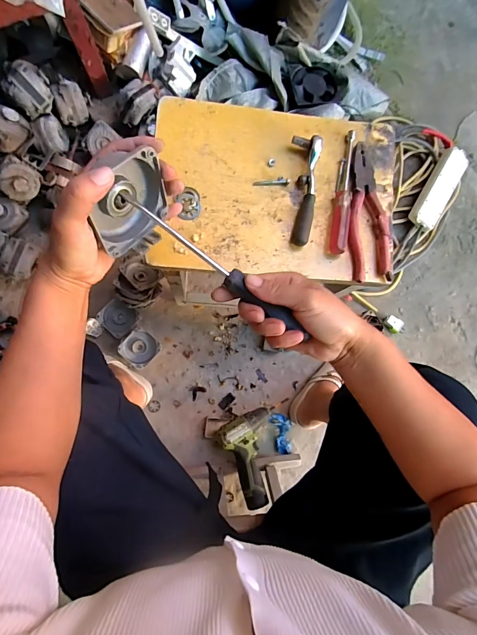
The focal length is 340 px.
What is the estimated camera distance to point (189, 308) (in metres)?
0.888

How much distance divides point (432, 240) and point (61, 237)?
985mm

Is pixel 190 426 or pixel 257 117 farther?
pixel 190 426

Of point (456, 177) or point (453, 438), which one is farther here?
point (456, 177)

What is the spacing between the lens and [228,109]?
0.469 meters

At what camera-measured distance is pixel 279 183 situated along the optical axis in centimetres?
46.2

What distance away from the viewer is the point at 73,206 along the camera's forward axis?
0.825 ft

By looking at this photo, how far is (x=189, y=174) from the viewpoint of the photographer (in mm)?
457

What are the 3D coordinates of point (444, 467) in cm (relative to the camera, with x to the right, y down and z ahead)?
(20.1, 14.7, 33.5)

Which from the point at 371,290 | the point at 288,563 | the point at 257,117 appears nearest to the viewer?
the point at 288,563

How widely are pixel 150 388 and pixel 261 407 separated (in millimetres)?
279

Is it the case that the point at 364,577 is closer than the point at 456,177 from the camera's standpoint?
Yes

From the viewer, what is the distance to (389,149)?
1.607 feet

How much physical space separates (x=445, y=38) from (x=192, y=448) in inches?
56.19

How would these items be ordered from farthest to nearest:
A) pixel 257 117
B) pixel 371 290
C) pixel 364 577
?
1. pixel 371 290
2. pixel 257 117
3. pixel 364 577

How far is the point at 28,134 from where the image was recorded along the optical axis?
74.6 centimetres

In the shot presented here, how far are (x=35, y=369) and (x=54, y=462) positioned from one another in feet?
0.310

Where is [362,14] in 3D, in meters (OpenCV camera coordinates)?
(0.382, -0.936, 1.057)

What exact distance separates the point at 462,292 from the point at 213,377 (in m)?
0.740

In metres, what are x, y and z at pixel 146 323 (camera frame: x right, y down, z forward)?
(-0.229, 0.016, 0.853)

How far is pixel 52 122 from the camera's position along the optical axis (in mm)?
790

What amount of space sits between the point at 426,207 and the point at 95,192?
3.034ft

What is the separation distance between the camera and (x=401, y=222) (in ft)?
3.144
